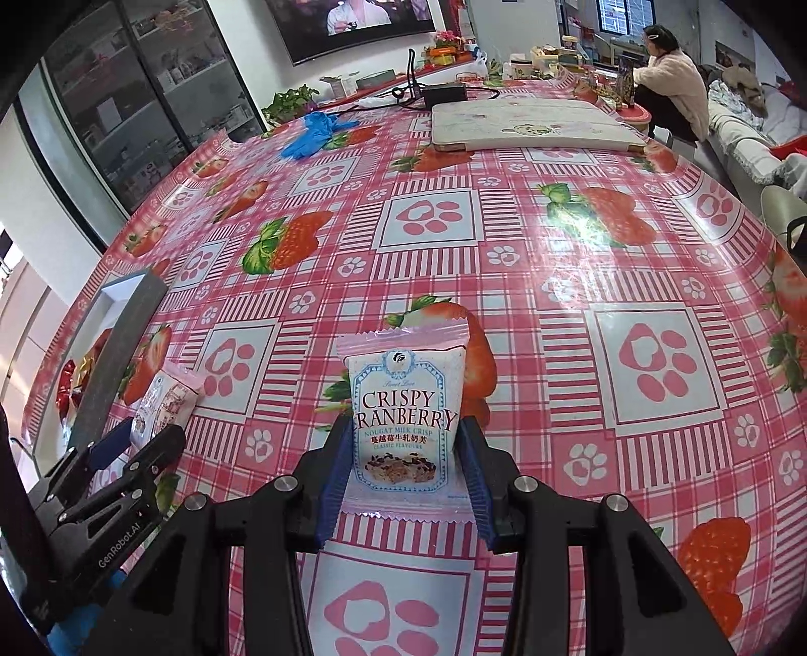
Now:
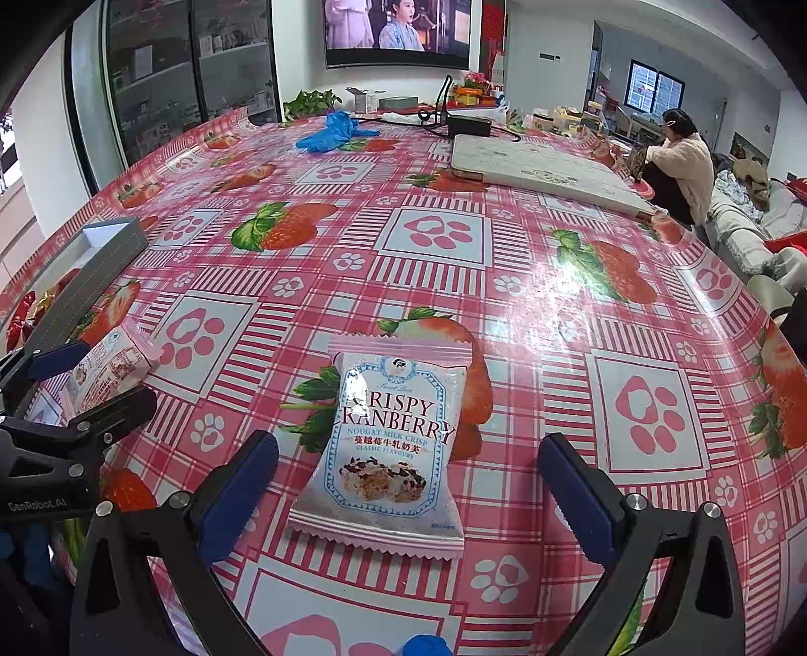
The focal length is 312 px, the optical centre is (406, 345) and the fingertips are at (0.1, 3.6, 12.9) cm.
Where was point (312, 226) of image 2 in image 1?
[312, 237]
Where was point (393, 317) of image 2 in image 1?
[398, 311]
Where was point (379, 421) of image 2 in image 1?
[389, 419]
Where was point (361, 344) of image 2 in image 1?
[365, 346]
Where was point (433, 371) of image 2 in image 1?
[430, 360]
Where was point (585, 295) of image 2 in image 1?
[580, 249]
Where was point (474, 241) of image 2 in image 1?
[464, 217]
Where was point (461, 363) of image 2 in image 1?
[458, 343]
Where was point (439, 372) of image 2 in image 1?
[437, 359]
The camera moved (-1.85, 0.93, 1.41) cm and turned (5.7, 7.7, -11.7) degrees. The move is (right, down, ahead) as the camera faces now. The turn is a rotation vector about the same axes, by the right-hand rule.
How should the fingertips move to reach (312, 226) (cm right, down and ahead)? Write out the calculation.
In image 1: (312, 237)
Lens distortion: too large to triangulate
Depth by eye: about 21.8 cm
Right of the camera: about -7.2 cm
Down from the camera: about -9.1 cm
From the fingertips = (right, down, depth) - fingertips = (-7.2, -9.1, 21.8) - (0.1, 3.6, 12.9) = (-7.3, -12.7, 8.9) cm
Would the fingertips close on that exact spot? no
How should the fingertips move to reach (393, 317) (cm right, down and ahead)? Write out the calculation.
In image 1: (398, 311)
Lens distortion: small
Corrected for the turn = (398, 311) rotated by (-5.7, -7.7, 11.7) degrees = (360, 337)
Parallax in x = 360 - 393 = -33 px
Pixels from centre = 360 - 406 = -46 px
Depth = (focal length * move right - pixels from centre * move ahead) / parallax = (312 * (-1.85) - (-46) * 1.41) / (-33) = (-577.2 - (-64.86)) / (-33) = -512.34 / (-33) = 15.5 cm
Right of the camera = (x - centre x) * depth / focal length = (393 - 406) * 15.5 / 312 = -0.6 cm
Down from the camera = (y - centre y) * depth / focal length = (317 - 345) * 15.5 / 312 = -1.4 cm
From the fingertips = (right, down, depth) - fingertips = (-0.6, -1.4, 15.5) - (0.1, 3.6, 12.9) = (-0.7, -5.0, 2.6) cm
Would the fingertips close on that exact spot? no
